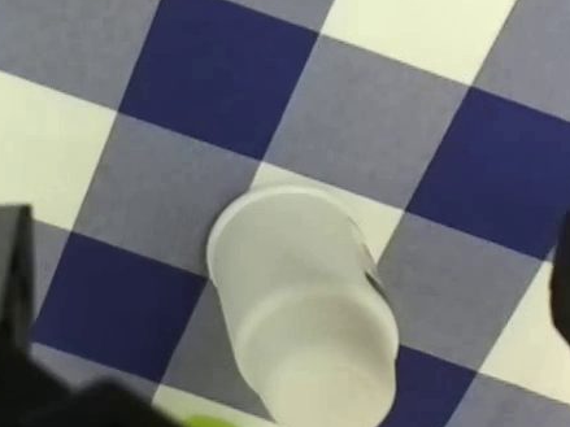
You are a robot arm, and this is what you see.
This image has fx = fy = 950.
the depth at the point at 98,208?
Answer: 27.9 centimeters.
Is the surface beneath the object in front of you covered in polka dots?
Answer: No, the surface has a checked pattern rather than polka dots.
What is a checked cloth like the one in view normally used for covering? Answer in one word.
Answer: Table
What's the camera depth reading for the white bottle @ 304,313?
Answer: 23.2 centimeters.
So how far away from us is the point at 471,72 in this picture?
Answer: 27.1 centimeters.
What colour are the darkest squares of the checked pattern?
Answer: Dark blue
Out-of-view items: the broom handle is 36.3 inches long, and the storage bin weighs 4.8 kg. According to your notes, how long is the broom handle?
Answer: 36.3 inches
